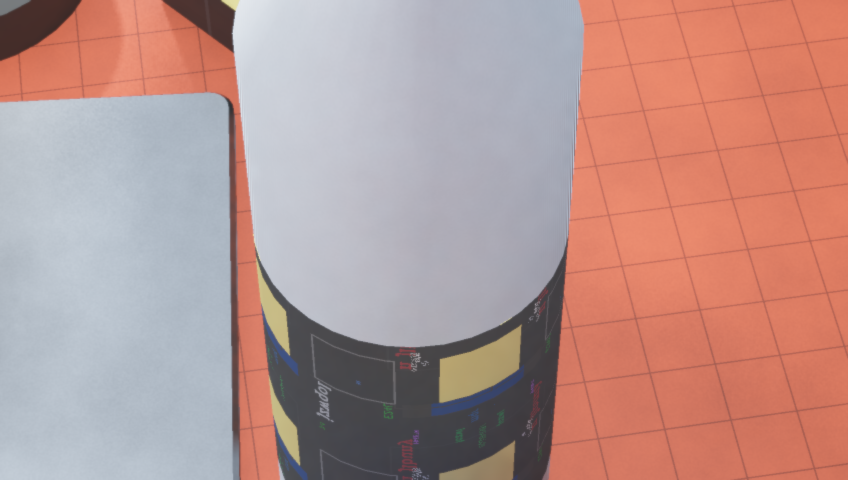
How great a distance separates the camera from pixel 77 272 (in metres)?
0.79

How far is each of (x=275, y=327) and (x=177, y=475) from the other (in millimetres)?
128

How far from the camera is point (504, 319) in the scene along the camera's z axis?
607 mm

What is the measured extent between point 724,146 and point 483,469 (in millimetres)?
225

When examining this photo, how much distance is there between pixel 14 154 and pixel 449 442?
0.25 metres

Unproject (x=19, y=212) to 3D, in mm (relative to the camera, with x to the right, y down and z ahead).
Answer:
(-144, -10, 809)

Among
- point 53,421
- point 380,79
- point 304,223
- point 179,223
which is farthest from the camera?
point 179,223

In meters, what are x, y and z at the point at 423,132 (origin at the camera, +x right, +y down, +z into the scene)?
(0.000, -0.026, 0.538)

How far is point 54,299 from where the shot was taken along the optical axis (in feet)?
2.58

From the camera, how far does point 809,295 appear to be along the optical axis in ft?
2.63

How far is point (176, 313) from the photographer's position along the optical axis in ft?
2.57

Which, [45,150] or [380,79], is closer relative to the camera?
[380,79]

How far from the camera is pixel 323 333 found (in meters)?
0.61

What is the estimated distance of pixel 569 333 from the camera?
0.79 metres

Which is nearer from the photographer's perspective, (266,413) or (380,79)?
(380,79)

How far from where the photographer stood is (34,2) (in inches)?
33.75

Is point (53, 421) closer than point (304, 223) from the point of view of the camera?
No

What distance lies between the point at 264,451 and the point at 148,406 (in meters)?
0.04

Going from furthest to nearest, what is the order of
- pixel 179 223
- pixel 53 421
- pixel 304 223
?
pixel 179 223 > pixel 53 421 > pixel 304 223

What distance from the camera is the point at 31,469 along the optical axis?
74.6 cm

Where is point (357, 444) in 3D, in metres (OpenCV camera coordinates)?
(-0.019, 0.059, 0.649)

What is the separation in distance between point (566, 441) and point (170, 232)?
0.523ft
